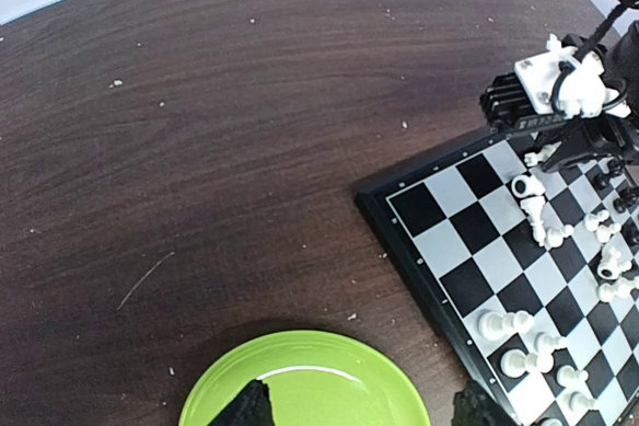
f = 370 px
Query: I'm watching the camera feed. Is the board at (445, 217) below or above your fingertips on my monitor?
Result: above
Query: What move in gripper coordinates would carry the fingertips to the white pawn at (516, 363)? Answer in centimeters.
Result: right 10.3, down 9.7, forward 9.4
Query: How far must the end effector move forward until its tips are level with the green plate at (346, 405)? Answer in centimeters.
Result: 7.3
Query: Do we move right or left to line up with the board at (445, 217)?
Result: right
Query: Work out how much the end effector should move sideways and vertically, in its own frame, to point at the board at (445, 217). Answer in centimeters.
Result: right 5.7, down 2.4
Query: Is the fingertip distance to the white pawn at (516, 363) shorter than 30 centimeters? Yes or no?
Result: yes
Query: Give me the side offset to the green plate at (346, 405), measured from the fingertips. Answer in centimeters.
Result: left 1.0
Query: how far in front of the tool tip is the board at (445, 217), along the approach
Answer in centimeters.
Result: 16.6
